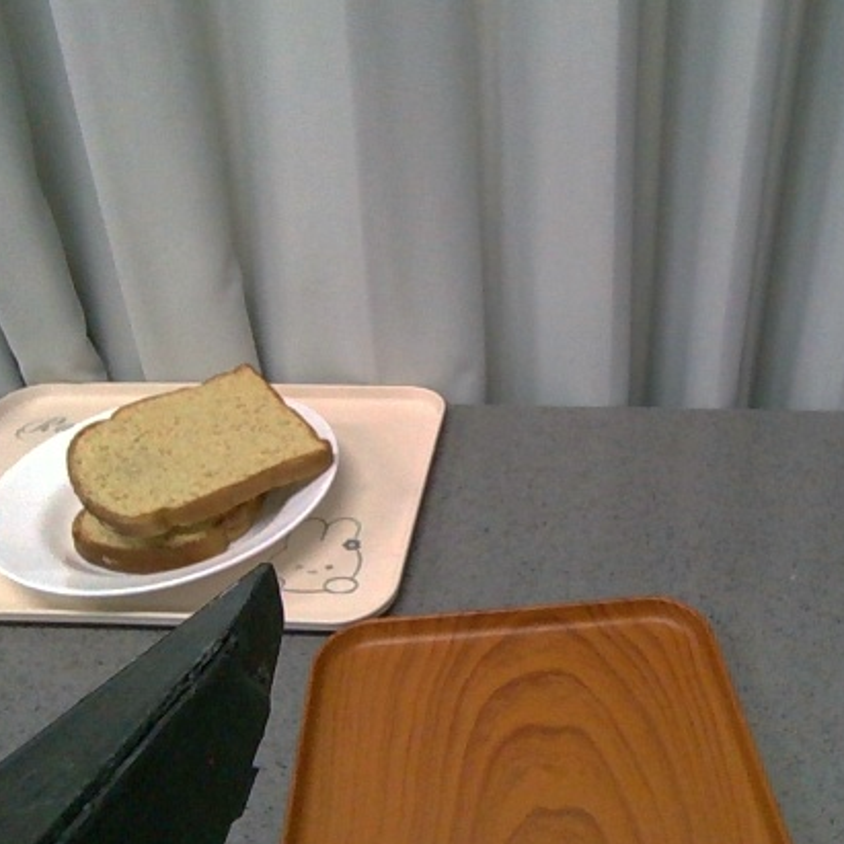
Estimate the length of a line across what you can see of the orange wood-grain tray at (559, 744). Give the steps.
Physical size ~ 22.0 cm
Opposite edges: (300, 741), (752, 741)
Size in the image = 752 - 300 = 452 px
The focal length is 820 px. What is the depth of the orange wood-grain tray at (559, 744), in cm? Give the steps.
Depth = focal length * physical size / size in the image = 820 * 22.0 / 452 = 39.9 cm
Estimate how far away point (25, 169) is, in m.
0.599
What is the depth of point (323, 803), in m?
0.374
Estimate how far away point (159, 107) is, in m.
0.562
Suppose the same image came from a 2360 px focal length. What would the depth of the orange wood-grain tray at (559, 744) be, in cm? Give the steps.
Depth = focal length * physical size / size in the image = 2360 * 22.0 / 452 = 114.9 cm
